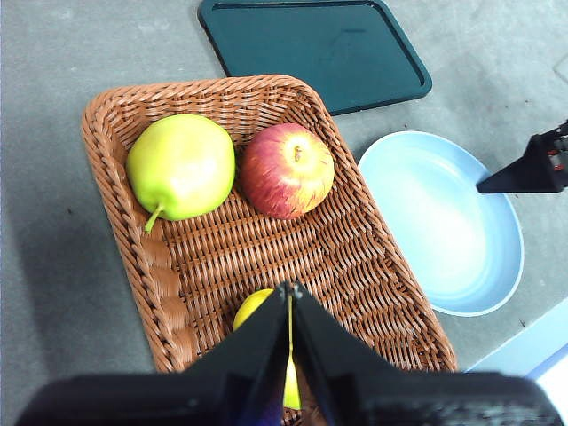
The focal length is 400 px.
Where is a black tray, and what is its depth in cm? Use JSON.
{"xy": [350, 49], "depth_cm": 49.5}
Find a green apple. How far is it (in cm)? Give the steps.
Pixel: (180, 161)
Edges: (130, 183), (233, 149)
Apparent size = √((233 - 130)² + (183 - 149)²) = 108 px
Real size ≈ 7.6 cm
Distance from the camera = focal length · real size / apparent size = 400 · 7.6 / 108 = 28.1 cm
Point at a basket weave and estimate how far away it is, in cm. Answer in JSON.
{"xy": [192, 271], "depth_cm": 30.6}
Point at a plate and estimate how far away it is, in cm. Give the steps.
Pixel: (458, 235)
Edges: (404, 131), (499, 306)
Apparent size = √((499 - 404)² + (306 - 131)²) = 199 px
Real size ≈ 20.9 cm
Distance from the camera = focal length · real size / apparent size = 400 · 20.9 / 199 = 42.0 cm
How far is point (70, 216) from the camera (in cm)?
30.6
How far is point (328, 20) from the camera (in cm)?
50.3
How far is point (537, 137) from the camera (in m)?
0.41
